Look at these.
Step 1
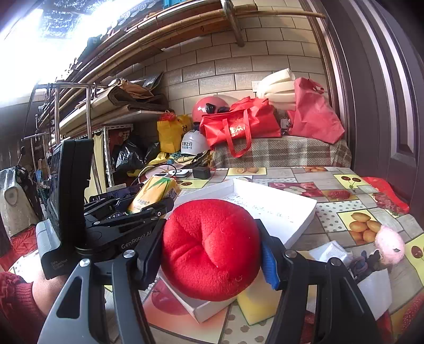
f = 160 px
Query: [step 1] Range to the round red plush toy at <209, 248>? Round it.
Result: 8 centimetres
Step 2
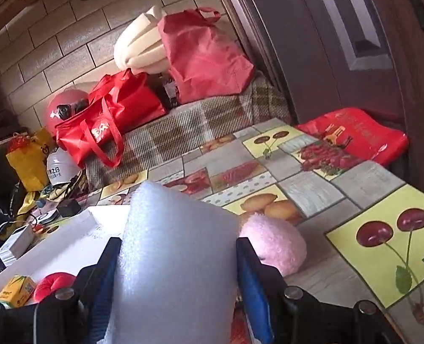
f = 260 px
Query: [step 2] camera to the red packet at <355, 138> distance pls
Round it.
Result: 63 centimetres
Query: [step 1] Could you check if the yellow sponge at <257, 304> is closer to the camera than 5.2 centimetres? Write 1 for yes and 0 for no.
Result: 0
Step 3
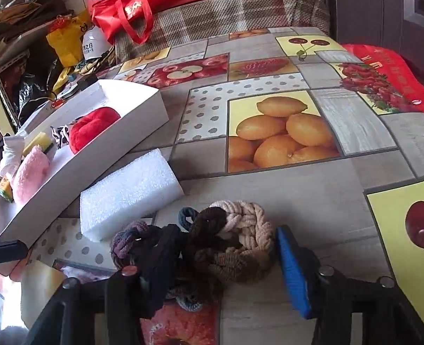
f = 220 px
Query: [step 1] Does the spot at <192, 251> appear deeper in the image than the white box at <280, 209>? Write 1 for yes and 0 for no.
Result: 0
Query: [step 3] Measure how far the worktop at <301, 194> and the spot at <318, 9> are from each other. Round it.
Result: 62 centimetres
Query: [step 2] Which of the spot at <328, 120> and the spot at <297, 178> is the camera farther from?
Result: the spot at <328, 120>
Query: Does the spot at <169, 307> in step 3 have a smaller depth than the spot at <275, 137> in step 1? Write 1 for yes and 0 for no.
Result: 1
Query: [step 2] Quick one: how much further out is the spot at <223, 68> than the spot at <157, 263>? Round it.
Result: 66 centimetres
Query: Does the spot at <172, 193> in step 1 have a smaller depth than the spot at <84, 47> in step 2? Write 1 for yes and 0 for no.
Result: 1
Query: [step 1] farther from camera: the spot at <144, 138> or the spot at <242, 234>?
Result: the spot at <144, 138>
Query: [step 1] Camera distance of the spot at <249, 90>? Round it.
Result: 99 centimetres
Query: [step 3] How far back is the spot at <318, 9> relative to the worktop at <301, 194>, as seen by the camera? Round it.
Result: 30 centimetres
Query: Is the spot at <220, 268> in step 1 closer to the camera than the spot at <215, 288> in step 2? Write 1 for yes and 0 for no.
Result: 1
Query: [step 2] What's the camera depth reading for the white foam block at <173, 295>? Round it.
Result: 9 centimetres
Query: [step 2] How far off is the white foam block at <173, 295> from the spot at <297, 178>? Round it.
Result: 33 centimetres
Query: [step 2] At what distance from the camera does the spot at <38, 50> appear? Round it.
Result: 101 centimetres
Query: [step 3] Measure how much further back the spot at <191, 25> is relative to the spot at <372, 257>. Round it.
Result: 48 centimetres
